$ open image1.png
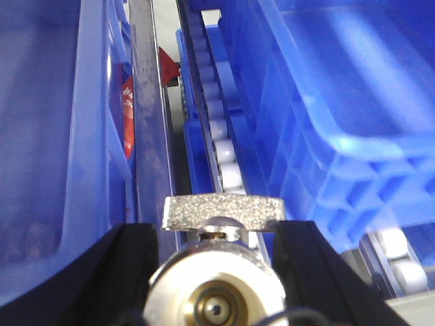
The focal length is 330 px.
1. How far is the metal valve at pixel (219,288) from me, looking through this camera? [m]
It's 0.093 m away.
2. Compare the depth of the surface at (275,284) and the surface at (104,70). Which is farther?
I'd go with the surface at (104,70).
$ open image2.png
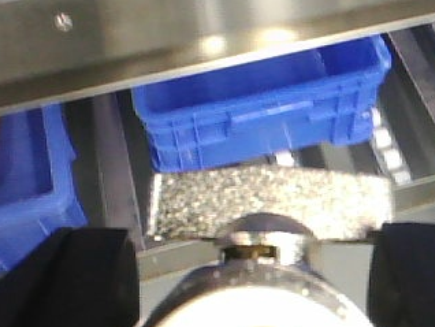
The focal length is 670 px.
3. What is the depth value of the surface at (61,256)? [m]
The camera is 0.108 m from the surface at (61,256).
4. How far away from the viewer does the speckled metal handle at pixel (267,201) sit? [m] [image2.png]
Approximately 0.133 m.
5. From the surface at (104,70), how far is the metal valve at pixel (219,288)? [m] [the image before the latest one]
0.171 m
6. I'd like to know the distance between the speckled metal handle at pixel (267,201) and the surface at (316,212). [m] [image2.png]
My estimate is 0.010 m.
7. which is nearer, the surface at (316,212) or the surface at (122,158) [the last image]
It looks like the surface at (316,212) is nearer.
